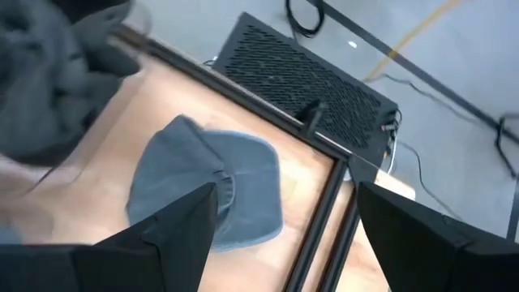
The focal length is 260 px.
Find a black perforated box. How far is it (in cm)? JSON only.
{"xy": [262, 61], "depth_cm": 81.6}
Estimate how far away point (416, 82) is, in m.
1.706
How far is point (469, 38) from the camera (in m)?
1.926
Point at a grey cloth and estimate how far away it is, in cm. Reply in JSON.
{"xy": [193, 156], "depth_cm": 37.6}
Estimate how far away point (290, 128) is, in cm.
44.8
